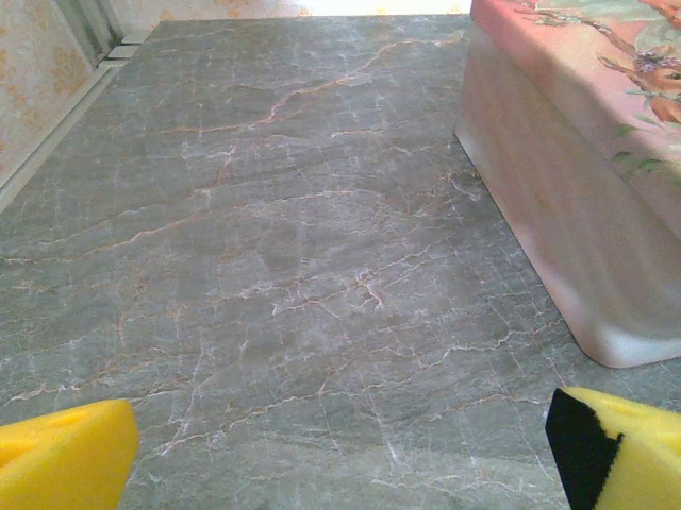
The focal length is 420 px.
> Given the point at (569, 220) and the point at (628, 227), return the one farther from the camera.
The point at (569, 220).
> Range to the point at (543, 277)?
19.5 cm.
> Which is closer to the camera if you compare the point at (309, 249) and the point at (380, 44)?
The point at (309, 249).
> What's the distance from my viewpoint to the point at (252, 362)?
18.0 cm.
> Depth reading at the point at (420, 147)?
26.1 cm.
